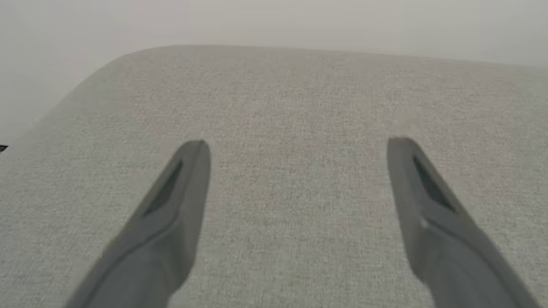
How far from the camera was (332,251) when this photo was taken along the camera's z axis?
0.900 ft

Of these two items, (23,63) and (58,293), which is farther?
(23,63)

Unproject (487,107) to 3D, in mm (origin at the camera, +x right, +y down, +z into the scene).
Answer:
(176, -38, 358)

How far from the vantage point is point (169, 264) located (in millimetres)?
83

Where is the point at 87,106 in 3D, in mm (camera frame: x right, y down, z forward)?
(-173, -46, 427)

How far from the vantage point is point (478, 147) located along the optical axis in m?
0.323

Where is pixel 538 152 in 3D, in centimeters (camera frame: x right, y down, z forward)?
(19.0, 0.0, 31.4)

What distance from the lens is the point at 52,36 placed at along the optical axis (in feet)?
2.527

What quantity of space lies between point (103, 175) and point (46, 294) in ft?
0.312

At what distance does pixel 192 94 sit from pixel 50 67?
20.53 inches

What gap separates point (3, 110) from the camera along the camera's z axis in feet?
2.944

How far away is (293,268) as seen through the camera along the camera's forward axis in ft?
0.883

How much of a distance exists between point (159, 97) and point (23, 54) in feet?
1.719

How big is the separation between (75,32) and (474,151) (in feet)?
2.252

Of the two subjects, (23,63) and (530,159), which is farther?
(23,63)

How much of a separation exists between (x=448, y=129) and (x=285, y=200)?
139mm

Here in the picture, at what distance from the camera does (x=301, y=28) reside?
0.704 metres

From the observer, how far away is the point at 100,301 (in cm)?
7.1

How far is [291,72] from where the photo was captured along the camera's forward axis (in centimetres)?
43.2

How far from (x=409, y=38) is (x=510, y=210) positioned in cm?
47.5
